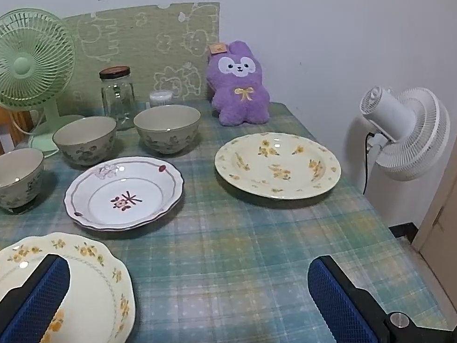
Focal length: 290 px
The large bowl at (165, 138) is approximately 10.2 cm in width.
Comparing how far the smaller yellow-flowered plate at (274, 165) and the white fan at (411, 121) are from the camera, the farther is the white fan.
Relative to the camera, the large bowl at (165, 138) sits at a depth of 48.3 cm.
